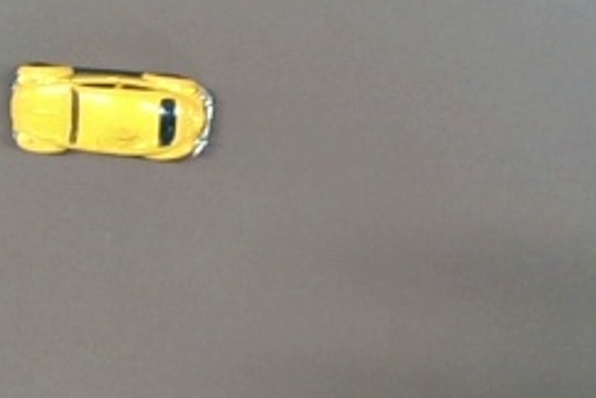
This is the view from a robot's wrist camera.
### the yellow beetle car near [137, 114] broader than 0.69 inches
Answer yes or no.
yes

